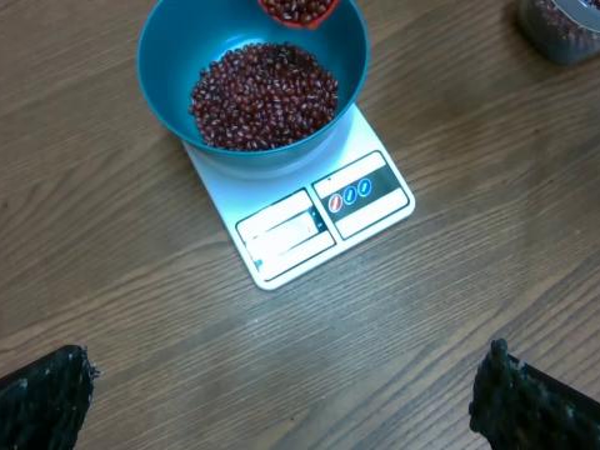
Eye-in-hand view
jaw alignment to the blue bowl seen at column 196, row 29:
left 7.7 centimeters and up 7.1 centimeters
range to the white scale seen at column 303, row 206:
34.4 centimeters
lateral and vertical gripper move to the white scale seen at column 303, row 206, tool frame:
right 1.2 centimeters and down 6.5 centimeters
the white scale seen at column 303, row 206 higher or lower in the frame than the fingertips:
higher
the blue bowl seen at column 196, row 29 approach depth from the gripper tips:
30.5 centimeters
